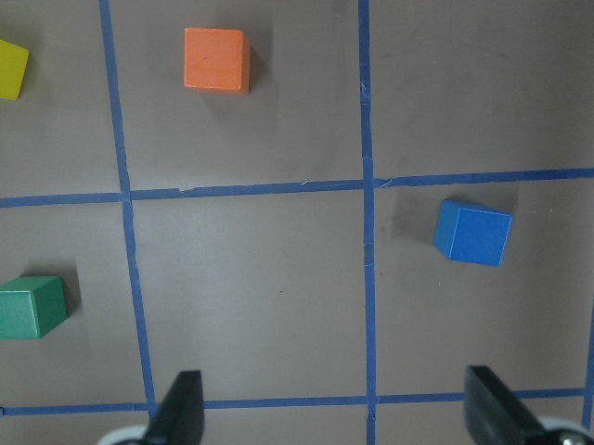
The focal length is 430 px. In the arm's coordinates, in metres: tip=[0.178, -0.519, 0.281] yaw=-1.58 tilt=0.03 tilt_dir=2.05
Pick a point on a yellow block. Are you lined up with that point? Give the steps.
Yellow block: at (13, 56)
Where the gripper would land: (318, 244)
Error right in the image ≈ -0.278 m
Error up in the image ≈ 0.186 m
Image right, in the arm's axes = (cos(yaw), sin(yaw)) = (cos(-1.58), sin(-1.58)) = (-0.009, -1.000)
Image up, in the arm's axes = (-sin(yaw), cos(yaw)) = (1.000, -0.009)
Move = error right × image right + error up × image up = -0.278 × (-0.009, -1.000) + 0.186 × (1.000, -0.009) = (0.189, 0.276) m
Goal = tip + move = (0.178, -0.519) + (0.189, 0.276) = (0.367, -0.243) m
Length of the move = √(0.189² + 0.276²) = 0.335 m
Lined up (within 0.02 m)? 0.335 ≥ 0.02, so no
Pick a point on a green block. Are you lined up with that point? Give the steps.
Green block: at (32, 300)
Where the gripper would land: (318, 244)
Error right in the image ≈ -0.274 m
Error up in the image ≈ -0.042 m
Image right, in the arm's axes = (cos(yaw), sin(yaw)) = (cos(-1.58), sin(-1.58)) = (-0.009, -1.000)
Image up, in the arm's axes = (-sin(yaw), cos(yaw)) = (1.000, -0.009)
Move = error right × image right + error up × image up = -0.274 × (-0.009, -1.000) + (-0.042) × (1.000, -0.009) = (-0.040, 0.274) m
Goal = tip + move = (0.178, -0.519) + (-0.040, 0.274) = (0.138, -0.245) m
Length of the move = √((-0.040)² + 0.274²) = 0.277 m
Lined up (within 0.02 m)? 0.277 ≥ 0.02, so no
